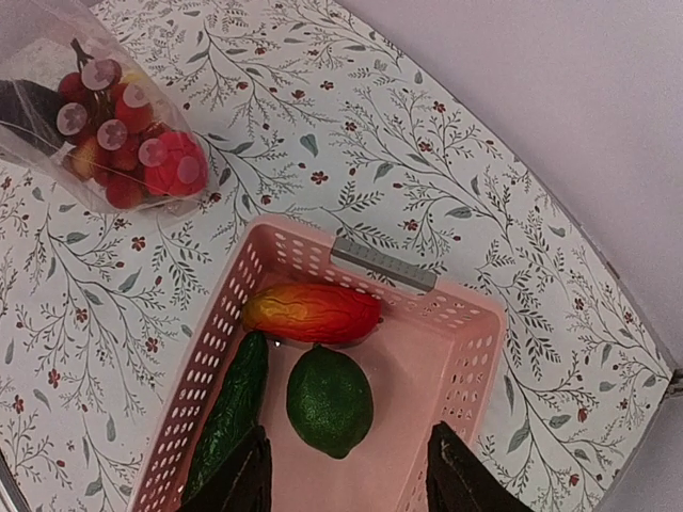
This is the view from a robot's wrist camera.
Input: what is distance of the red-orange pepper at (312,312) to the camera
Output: The red-orange pepper at (312,312) sits about 276 millimeters away.
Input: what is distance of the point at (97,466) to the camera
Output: The point at (97,466) sits about 247 millimeters away.
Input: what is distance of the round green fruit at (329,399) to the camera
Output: The round green fruit at (329,399) sits about 246 millimeters away.
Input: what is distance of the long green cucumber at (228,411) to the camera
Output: The long green cucumber at (228,411) sits about 249 millimeters away.
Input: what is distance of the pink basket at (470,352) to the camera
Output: The pink basket at (470,352) sits about 284 millimeters away.
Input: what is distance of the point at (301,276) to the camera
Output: The point at (301,276) sits about 330 millimeters away.
